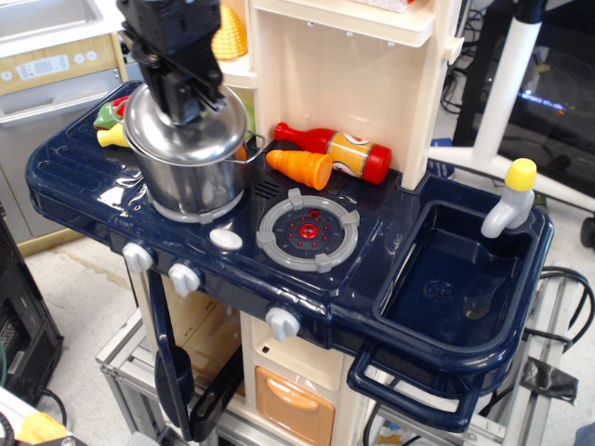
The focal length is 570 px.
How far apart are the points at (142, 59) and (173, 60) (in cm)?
3.7
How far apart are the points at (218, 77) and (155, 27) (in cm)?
4.7
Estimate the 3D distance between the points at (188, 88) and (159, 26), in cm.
4.7
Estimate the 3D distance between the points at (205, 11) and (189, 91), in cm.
5.2
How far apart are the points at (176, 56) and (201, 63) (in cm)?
1.7
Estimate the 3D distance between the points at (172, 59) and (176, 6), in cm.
3.3
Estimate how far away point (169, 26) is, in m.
0.340
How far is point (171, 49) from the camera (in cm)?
35.5
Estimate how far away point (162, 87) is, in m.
0.412
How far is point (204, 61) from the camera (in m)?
0.355
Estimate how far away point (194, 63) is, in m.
0.354
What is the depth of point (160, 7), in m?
0.325
